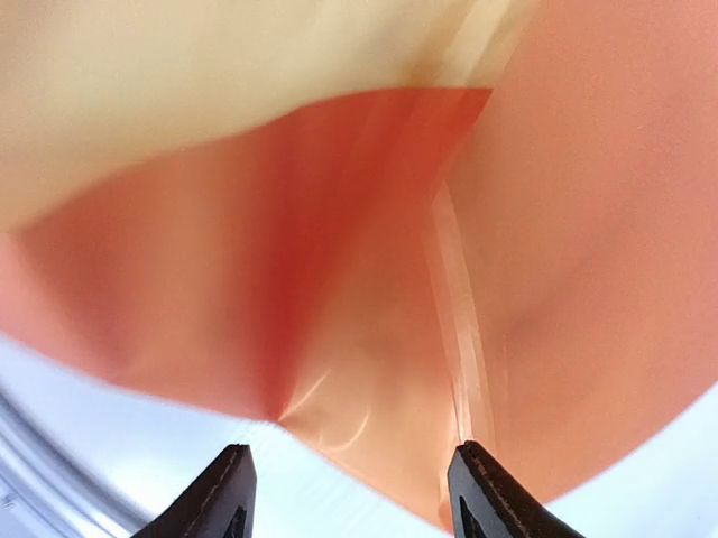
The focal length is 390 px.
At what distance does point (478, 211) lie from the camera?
0.506 feet

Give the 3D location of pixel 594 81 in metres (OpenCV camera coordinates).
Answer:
(0.116, -0.090, 0.144)

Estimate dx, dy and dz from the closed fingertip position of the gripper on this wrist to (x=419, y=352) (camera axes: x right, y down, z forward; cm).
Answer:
(2.7, -1.6, 6.7)

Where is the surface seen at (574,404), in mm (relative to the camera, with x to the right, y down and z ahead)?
(111, 67, 162)

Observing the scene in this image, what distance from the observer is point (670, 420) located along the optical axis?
162 mm

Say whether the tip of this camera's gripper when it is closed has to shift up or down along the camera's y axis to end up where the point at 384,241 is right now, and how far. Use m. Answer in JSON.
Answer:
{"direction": "up", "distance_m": 0.063}

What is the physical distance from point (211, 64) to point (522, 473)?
249 mm

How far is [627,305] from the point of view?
15.6cm

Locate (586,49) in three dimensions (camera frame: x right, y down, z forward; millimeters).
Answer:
(114, -106, 142)

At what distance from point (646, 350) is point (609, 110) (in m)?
0.123

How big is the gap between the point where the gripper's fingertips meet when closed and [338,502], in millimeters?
103

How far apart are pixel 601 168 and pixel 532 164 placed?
0.125ft

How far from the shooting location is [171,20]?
0.147 metres

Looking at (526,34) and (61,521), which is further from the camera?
(61,521)

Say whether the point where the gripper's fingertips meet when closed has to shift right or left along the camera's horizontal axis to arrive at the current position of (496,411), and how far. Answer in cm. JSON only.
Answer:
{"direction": "right", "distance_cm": 6.5}

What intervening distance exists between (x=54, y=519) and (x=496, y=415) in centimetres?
29.0

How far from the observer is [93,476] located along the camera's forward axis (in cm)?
17.8

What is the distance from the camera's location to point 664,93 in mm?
142

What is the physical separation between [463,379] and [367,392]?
0.043 meters

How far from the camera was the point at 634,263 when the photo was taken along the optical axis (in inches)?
6.05

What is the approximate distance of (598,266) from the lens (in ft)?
0.508

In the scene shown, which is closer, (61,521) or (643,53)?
(643,53)

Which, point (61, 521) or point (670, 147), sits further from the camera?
point (61, 521)

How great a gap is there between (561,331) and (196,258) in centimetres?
16.7

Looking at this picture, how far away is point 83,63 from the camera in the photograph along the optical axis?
14.9 centimetres
